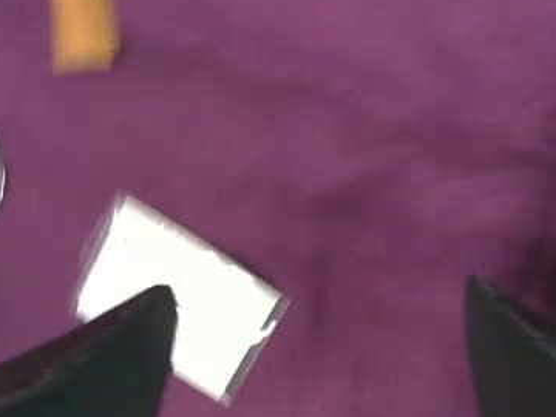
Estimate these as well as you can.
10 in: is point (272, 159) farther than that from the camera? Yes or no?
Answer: no
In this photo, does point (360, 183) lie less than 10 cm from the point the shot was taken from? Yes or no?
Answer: no
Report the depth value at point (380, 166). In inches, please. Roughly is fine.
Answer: About 8 in from the camera.
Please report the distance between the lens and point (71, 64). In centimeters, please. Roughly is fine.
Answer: The camera is 21 cm from point (71, 64).
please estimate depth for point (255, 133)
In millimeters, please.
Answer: Approximately 211 mm.
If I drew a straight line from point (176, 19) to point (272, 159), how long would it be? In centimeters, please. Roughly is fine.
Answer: Somewhere around 6 cm.
